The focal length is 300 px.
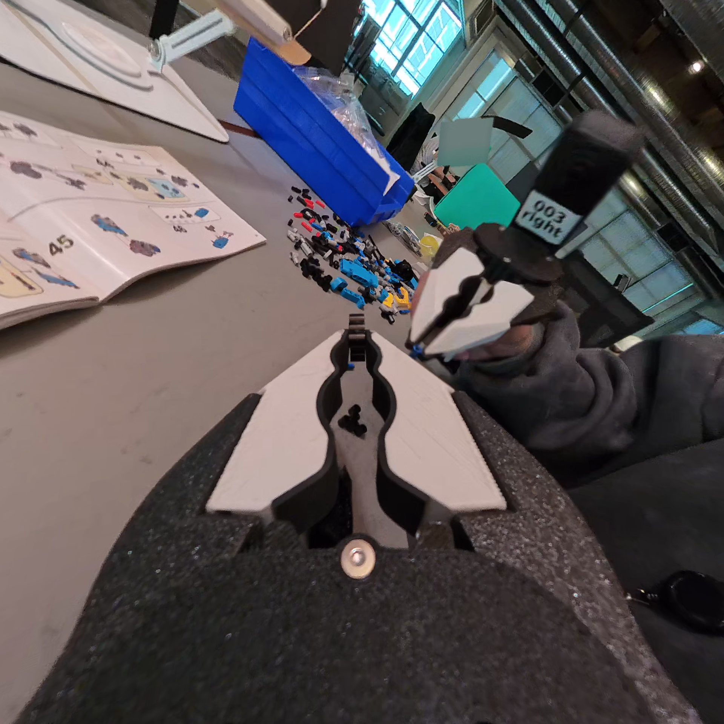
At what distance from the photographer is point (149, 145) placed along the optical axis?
0.288 metres

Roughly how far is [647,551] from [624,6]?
5.713m

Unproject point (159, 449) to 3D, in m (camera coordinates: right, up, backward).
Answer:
(-0.099, -0.043, -0.149)

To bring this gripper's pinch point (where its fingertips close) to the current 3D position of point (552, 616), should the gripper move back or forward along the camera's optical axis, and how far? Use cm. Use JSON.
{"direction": "back", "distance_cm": 10.8}

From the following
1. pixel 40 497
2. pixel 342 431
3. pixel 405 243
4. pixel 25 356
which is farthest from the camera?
pixel 405 243

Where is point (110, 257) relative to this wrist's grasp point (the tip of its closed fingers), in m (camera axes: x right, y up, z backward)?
(-0.146, 0.046, -0.023)

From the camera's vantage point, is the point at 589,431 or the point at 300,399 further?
the point at 589,431

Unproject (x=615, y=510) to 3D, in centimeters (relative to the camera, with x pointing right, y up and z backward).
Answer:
(21.9, -12.9, -26.3)

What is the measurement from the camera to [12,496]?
0.111 meters

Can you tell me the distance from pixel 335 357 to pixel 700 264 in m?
7.395

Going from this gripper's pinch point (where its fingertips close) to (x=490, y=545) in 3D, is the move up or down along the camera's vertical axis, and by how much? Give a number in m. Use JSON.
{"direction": "down", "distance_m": 0.049}

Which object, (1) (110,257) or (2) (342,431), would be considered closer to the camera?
(1) (110,257)

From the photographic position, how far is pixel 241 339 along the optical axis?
0.223m

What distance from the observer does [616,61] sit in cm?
355.3

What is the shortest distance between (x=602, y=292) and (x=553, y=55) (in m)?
5.336

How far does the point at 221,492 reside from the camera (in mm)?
66

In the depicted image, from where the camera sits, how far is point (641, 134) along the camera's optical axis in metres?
0.173

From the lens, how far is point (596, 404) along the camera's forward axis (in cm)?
33.0

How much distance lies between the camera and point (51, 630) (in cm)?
10.0

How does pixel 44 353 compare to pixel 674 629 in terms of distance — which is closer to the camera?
pixel 44 353

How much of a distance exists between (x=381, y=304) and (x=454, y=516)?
372 millimetres

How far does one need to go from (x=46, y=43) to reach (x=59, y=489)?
1.312 ft

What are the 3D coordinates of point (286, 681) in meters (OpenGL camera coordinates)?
(-0.010, -0.041, -0.039)

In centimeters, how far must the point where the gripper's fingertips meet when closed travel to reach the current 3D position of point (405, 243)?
61.4

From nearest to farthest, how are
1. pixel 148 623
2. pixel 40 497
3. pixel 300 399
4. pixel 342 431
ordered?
pixel 148 623
pixel 300 399
pixel 40 497
pixel 342 431

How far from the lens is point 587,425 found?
33.3 centimetres

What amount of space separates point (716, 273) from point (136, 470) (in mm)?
7320
